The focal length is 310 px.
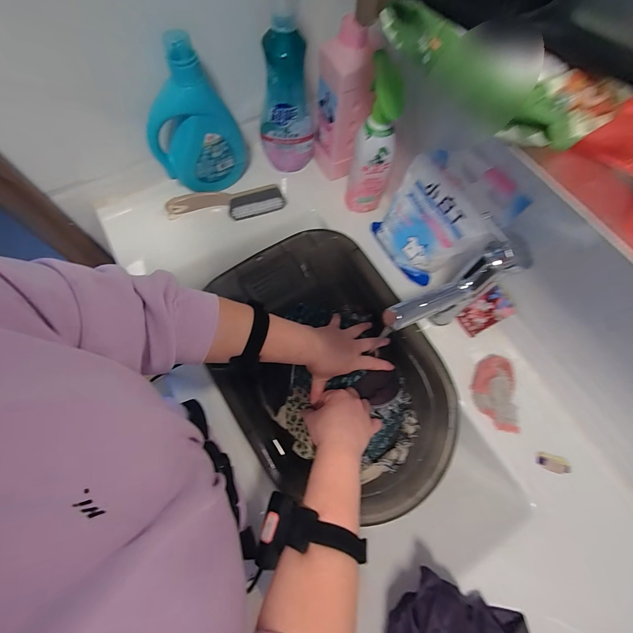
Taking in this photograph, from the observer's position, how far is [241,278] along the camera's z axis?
1.804ft

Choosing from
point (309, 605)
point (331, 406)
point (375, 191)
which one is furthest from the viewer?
point (375, 191)

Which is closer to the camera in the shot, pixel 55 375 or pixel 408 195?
pixel 55 375

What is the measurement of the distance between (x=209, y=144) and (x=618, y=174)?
20.96 inches

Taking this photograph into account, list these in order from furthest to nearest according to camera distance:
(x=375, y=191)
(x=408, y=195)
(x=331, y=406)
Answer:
1. (x=375, y=191)
2. (x=408, y=195)
3. (x=331, y=406)

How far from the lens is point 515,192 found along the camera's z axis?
0.384m

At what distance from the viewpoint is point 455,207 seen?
0.458m

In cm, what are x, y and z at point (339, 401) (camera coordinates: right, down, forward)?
(3.2, 11.5, 41.4)

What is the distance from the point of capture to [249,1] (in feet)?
1.325

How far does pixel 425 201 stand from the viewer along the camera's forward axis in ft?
1.571

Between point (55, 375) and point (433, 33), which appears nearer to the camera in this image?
point (55, 375)

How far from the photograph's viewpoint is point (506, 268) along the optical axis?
36.4cm

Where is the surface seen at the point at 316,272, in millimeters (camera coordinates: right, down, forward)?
(0, -81, 567)

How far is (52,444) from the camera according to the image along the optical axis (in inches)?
7.10

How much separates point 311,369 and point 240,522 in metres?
0.201

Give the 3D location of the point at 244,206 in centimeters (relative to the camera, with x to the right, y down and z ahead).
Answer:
(-13.2, -20.3, 56.5)

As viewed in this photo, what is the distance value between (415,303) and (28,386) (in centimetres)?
35.8

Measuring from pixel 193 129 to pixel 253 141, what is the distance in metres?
0.188

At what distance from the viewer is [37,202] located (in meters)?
0.515

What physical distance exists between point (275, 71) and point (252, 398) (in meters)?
0.511

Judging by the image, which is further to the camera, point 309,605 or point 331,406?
point 331,406

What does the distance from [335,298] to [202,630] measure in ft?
1.494

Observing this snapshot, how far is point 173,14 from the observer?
42.1 cm
